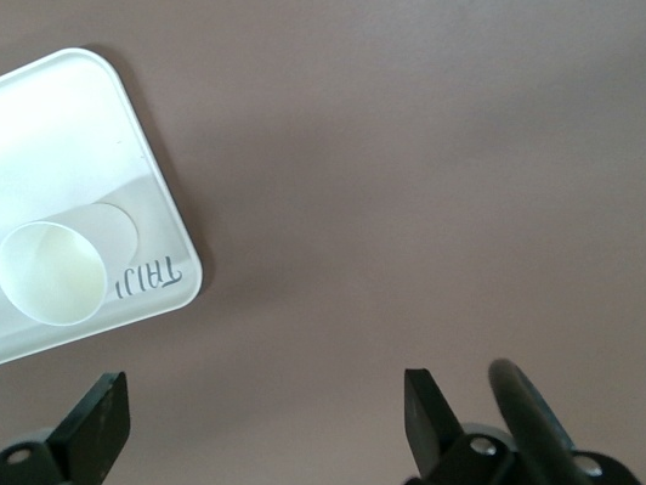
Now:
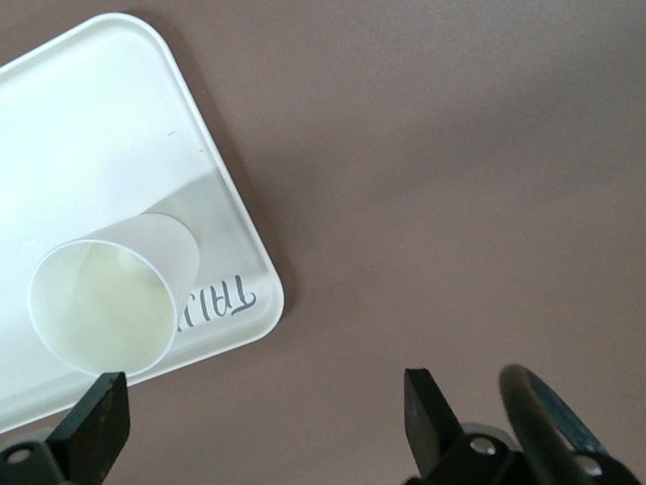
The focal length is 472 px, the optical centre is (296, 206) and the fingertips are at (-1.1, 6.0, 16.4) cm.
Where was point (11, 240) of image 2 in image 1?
out of view
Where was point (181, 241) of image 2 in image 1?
[121, 227]
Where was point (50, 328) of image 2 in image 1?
[14, 288]
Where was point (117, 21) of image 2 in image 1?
[77, 54]
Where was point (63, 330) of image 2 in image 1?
[25, 290]
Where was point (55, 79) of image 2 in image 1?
[27, 95]
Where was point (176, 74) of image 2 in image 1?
[123, 98]
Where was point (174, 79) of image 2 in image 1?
[121, 101]
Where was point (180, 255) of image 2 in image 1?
[117, 238]
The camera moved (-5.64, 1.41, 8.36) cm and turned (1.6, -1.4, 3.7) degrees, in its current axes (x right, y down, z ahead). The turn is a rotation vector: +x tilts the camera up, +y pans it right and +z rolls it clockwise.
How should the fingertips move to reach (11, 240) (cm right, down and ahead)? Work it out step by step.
In image 1: out of view, so can't triangulate
Depth by eye ≈ 31.6 cm
Right of the camera ≈ -19.3 cm
Down from the camera ≈ 2.3 cm
From the fingertips = (right, down, depth) − fingertips = (-19.3, 2.3, 31.6) − (-1.1, 6.0, 16.4) = (-18.2, -3.7, 15.2) cm
If I closed now, would that point be between the fingertips? no
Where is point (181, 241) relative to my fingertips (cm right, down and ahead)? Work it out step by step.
In image 1: (121, 227)
Lens distortion: small
Corrected for the turn = (121, 227) rotated by (-1.6, 1.4, -3.7) degrees = (136, 251)
Parallax in x = 136 − 181 = -45 px
Pixels from centre = 136 − 296 = -160 px
Depth = (focal length × move right − pixels from centre × move ahead) ÷ parallax = (472 × (-5.64) − (-160) × 8.36) ÷ (-45) = (-2662.08 − (-1337.6)) ÷ (-45) = -1324.48 ÷ (-45) = 29.4 cm
Right of the camera = (x − centre x) × depth ÷ focal length = (181 − 296) × 29.4 ÷ 472 = -7.2 cm
Down from the camera = (y − centre y) × depth ÷ focal length = (241 − 206) × 29.4 ÷ 472 = 2.2 cm
From the fingertips = (right, down, depth) − fingertips = (-7.2, 2.2, 29.4) − (-1.1, 6.0, 16.4) = (-6.1, -3.8, 13.0) cm
If I closed now, would that point be between the fingertips? no
